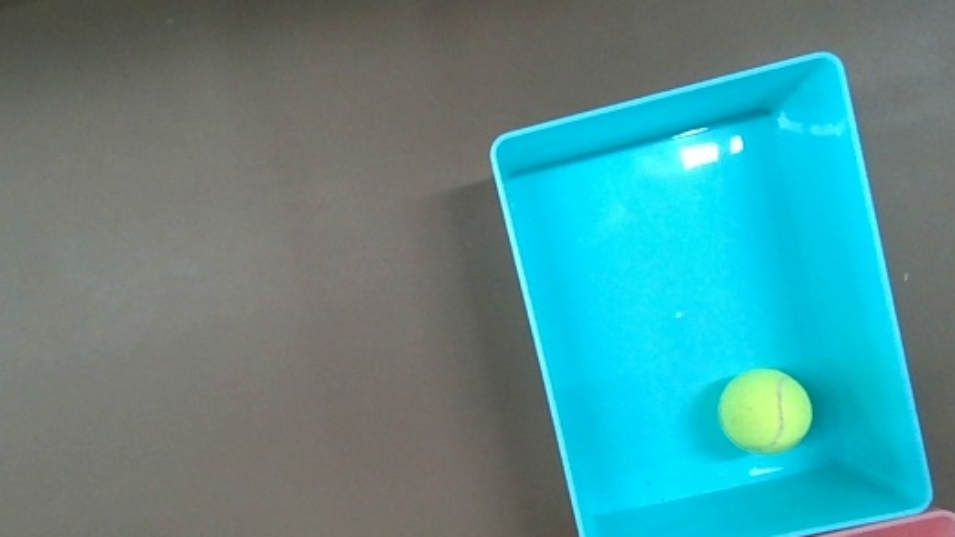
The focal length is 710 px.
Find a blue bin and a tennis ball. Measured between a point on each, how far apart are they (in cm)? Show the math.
Blue bin: at (692, 231), depth ≈ 58.5 cm
Tennis ball: at (766, 410), depth ≈ 53.6 cm
Gap across the image ≈ 14.9 cm
Depth gap = 58.5 - 53.6 = 4.9 cm
Straight-line distance = √(gap across the image² + depth gap²) = √(14.9² + 4.9²) = 15.7 cm
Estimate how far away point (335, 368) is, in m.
0.611
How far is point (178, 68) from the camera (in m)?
0.607
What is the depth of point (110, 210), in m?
0.619
